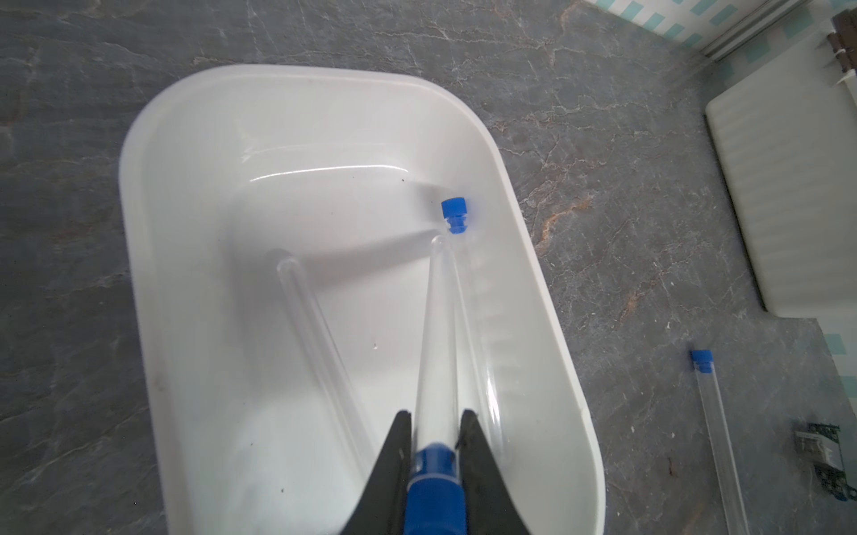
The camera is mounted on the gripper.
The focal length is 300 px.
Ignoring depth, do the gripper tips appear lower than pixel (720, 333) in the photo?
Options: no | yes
yes

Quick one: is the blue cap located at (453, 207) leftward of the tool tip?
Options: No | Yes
No

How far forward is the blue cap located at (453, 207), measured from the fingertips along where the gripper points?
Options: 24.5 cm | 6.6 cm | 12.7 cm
12.7 cm

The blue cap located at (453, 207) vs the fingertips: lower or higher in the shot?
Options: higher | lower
higher

